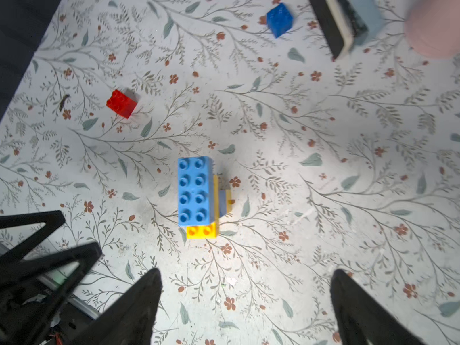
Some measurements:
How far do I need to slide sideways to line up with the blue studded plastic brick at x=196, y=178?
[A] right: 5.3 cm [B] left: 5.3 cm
B
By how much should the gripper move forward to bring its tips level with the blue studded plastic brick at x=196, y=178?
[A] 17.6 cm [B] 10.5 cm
B
